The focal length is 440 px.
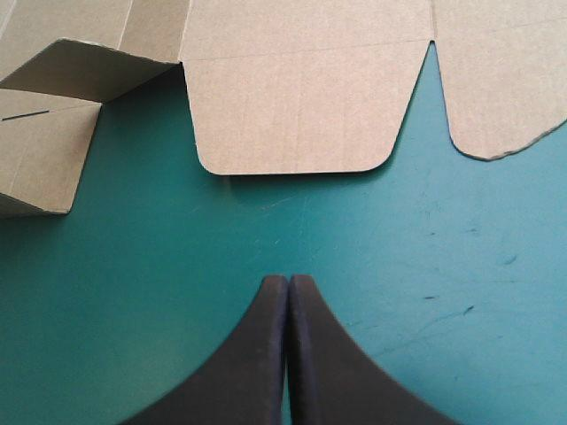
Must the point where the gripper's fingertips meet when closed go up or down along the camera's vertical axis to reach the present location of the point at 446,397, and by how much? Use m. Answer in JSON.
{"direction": "down", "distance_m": 0.064}

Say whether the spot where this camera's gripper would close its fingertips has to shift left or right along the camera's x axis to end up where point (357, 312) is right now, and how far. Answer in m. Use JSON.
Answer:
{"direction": "right", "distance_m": 0.039}

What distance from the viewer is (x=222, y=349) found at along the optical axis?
8.2cm

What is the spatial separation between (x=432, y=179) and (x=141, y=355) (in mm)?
205

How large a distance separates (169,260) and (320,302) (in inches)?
8.24

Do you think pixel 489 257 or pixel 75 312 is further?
pixel 75 312

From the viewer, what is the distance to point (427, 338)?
220 millimetres

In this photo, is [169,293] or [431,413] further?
[169,293]

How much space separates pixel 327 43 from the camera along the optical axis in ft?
1.047

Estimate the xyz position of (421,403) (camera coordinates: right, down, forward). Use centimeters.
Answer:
(2.1, 3.2, 6.6)

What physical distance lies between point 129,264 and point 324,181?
0.145m

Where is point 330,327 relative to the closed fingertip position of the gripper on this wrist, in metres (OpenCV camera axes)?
(0.009, -0.004, -0.032)

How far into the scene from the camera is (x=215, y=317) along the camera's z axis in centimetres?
26.4

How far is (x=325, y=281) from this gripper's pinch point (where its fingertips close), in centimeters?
13.1

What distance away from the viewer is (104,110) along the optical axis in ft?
1.257

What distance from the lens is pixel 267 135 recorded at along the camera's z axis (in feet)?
0.957

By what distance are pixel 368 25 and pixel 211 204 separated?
17.0 cm

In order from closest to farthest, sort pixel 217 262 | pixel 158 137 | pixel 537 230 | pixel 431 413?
pixel 431 413 → pixel 537 230 → pixel 217 262 → pixel 158 137

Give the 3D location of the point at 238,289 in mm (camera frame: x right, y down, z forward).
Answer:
(-27, 59, 266)

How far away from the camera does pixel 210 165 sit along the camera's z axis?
11.30 inches

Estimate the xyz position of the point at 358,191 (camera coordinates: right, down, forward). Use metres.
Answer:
(0.046, 0.000, 0.266)

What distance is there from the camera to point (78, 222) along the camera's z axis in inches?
13.20

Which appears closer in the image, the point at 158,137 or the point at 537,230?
the point at 537,230

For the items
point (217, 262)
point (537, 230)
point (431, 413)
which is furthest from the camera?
point (217, 262)

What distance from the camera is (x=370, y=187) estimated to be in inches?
10.42

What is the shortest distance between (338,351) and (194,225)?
0.227m

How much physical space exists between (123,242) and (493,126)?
25.2 centimetres
